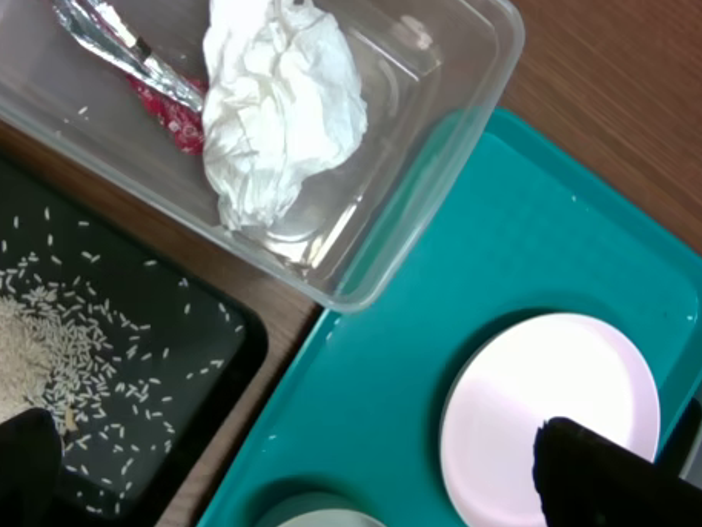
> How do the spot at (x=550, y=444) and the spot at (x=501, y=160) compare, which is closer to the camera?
The spot at (x=550, y=444).
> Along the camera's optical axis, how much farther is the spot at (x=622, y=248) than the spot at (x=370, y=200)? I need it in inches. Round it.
3 inches.
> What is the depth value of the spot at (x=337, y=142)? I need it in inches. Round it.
12 inches.
